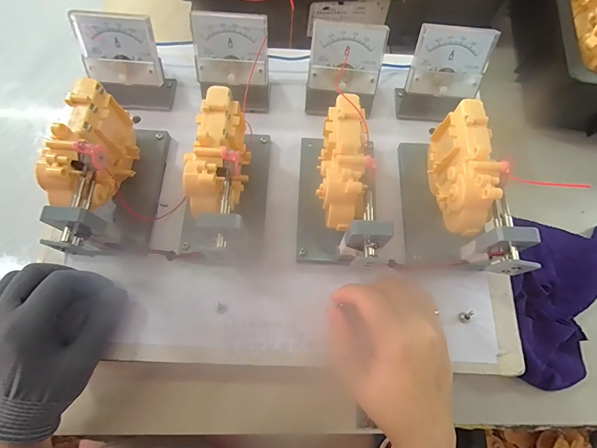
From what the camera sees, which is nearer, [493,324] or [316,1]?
[493,324]

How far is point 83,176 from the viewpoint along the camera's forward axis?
0.236 metres

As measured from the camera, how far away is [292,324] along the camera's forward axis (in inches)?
10.85

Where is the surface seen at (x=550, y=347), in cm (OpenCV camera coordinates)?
(23.7, 11.6, 31.5)

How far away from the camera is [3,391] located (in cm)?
22.4

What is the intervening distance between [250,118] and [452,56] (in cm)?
19.2

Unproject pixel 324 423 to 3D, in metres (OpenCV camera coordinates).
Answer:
(0.025, 0.189, 0.318)

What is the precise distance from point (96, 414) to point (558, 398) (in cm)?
43.8

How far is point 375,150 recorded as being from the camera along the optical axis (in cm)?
32.5

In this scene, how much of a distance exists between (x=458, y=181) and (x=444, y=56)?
0.427 feet

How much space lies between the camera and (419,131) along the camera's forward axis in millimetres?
342

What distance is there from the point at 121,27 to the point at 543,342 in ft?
1.534

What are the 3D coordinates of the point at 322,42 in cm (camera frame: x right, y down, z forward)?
(2.1, -15.7, 29.1)

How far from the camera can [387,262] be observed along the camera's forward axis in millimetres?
296

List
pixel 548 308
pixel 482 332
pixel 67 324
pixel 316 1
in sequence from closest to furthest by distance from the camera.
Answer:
pixel 67 324 → pixel 482 332 → pixel 548 308 → pixel 316 1

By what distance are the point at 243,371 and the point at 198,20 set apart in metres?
0.315

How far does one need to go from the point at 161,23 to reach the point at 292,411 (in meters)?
0.614

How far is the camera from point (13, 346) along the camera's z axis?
220mm

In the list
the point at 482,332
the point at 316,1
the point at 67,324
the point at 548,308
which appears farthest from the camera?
the point at 316,1

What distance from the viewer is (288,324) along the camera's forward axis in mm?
276

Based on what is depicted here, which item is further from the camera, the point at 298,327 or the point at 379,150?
the point at 379,150

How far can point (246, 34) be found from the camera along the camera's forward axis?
291 millimetres

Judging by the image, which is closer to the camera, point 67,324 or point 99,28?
point 67,324
